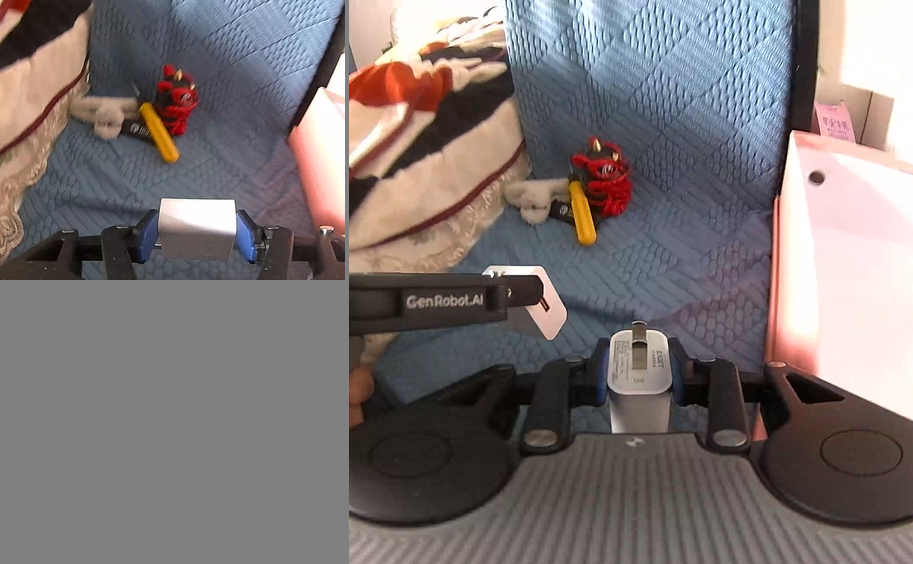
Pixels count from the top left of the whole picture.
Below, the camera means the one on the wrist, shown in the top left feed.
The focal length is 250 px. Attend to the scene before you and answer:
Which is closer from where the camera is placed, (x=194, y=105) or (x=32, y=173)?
(x=32, y=173)

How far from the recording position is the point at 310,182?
310mm

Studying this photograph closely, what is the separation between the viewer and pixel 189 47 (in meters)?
0.344

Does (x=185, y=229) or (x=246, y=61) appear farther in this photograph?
(x=246, y=61)

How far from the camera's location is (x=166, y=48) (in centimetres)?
34.9

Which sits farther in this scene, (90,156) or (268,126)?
(268,126)

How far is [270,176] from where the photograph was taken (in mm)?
330

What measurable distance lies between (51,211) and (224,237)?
0.201 m

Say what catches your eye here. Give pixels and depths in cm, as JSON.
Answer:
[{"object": "blue quilted cover", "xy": [214, 33], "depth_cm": 32.8}]

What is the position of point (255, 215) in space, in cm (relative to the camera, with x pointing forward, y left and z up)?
(27.9, -10.0, -9.1)

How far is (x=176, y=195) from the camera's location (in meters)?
0.286

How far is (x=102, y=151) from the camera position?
12.57 inches

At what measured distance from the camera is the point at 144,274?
0.210 metres

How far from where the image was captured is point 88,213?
0.812ft

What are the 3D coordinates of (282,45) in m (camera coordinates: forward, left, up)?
(0.321, -0.158, 0.143)

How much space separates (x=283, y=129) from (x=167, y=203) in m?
0.328

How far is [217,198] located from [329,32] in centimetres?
29.2

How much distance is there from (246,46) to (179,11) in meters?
0.110
